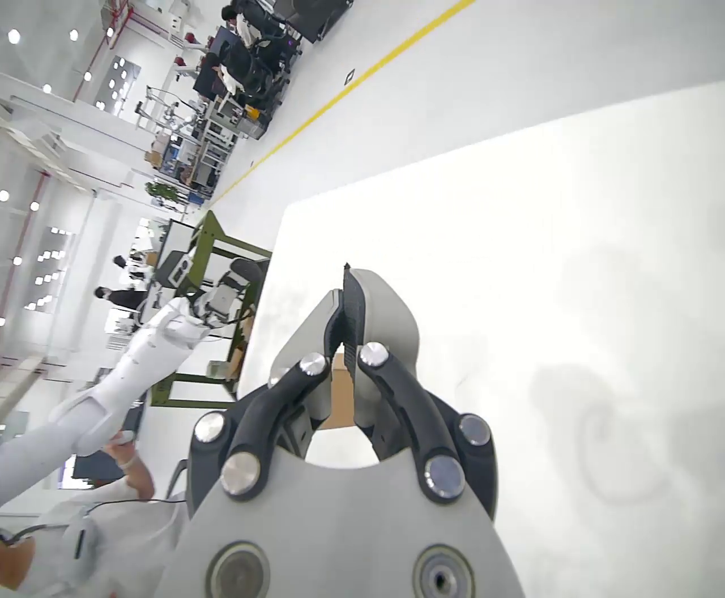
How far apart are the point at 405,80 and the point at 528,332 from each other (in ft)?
5.221

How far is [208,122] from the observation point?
3221mm

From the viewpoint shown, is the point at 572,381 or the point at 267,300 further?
the point at 267,300

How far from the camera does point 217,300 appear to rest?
506 mm

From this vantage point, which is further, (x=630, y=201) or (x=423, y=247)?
(x=423, y=247)

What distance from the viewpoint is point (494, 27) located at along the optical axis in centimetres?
113.4

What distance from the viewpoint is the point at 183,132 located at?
351.3cm

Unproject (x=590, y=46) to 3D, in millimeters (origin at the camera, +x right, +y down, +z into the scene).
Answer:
(790, -813, 841)

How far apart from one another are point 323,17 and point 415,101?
1568 mm

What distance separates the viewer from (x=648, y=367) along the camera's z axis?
0.585 feet

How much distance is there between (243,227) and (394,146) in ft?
6.026

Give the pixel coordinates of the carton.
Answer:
(338,396)

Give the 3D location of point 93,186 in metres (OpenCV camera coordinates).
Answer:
(-4.677, -1.632, 4.316)

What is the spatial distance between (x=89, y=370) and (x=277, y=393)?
561.3 centimetres

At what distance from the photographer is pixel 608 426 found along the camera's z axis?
0.615 feet

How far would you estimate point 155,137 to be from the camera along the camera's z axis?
3484 mm

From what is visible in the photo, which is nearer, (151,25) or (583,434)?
(583,434)

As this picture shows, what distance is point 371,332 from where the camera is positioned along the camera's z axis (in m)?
0.097
